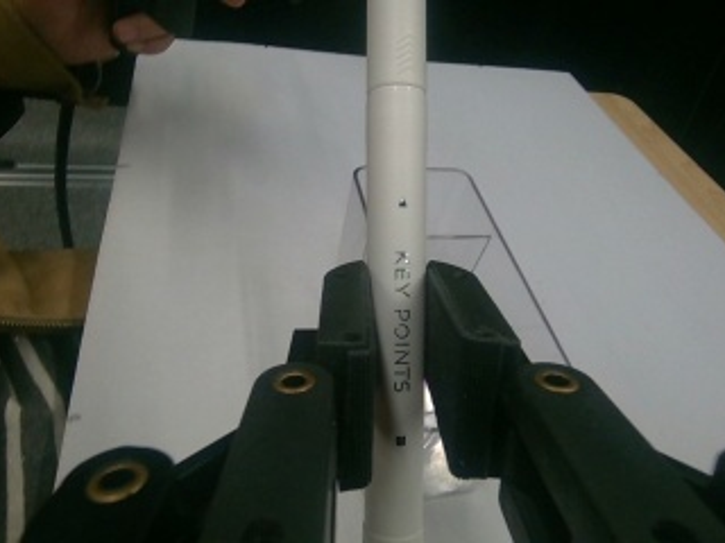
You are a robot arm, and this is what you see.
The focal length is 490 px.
Input: From where this photo was taken, how far away is the pen at pixel 397,261?
Output: 10.0 cm
Input: From this vantage point, how far off is the spot at pixel 483,243?
Output: 23.4 cm
Input: What's the depth of pixel 266,415 in this frame?
Output: 6.2 cm
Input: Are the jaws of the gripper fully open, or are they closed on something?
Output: Closed on an object.
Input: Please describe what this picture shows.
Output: Two black gripper jaws hold a white pen-like object marked "KEY POINTS" above a white surface on which a clear, dark-edged item rests, while part of a person's hand is visible at the upper left.
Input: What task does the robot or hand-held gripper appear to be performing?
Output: Gripping a white pen.
